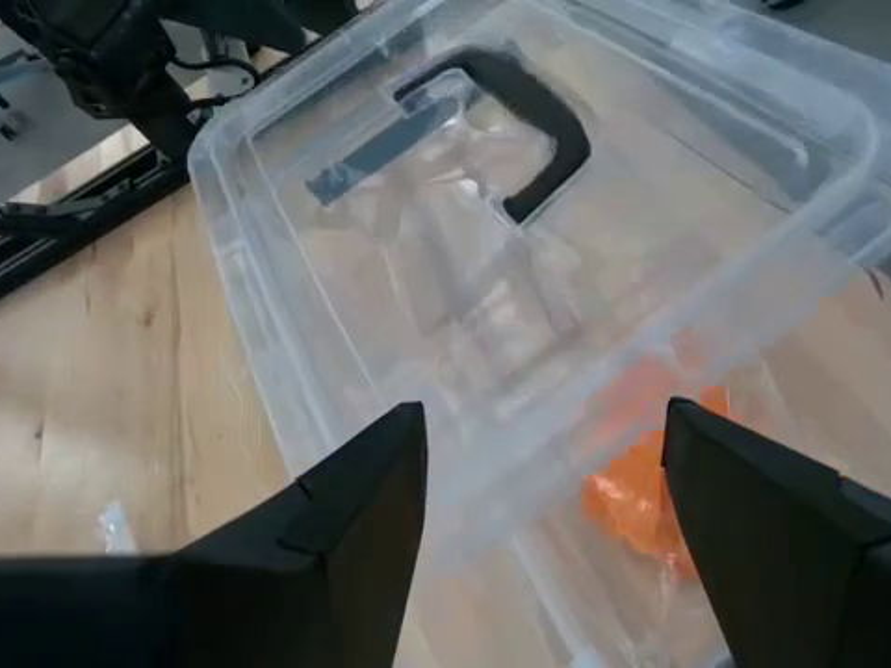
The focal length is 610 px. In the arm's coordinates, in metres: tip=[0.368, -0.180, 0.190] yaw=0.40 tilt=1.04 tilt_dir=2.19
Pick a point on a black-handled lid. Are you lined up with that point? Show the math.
Black-handled lid: pixel (529, 130)
Spot straight below the gripper: (670, 632)
Offset right in the image: about -0.042 m
Offset up in the image: about 0.334 m
Image right, in the arm's axes = (cos(yaw), sin(yaw)) = (cos(0.40), sin(0.40)) = (0.921, 0.389)
Image up, in the arm's axes = (-sin(yaw), cos(yaw)) = (-0.389, 0.921)
Move = offset right * image right + offset up * image up = -0.042 * (0.921, 0.389) + 0.334 * (-0.389, 0.921) = (-0.169, 0.291) m
New position = tip + move = (0.368, -0.180) + (-0.169, 0.291) = (0.199, 0.111) m
Distance to move = sqrt((-0.169)^2 + 0.291^2) = 0.337 m
Lined up (within 0.02 m)? 0.337 >= 0.02, so no
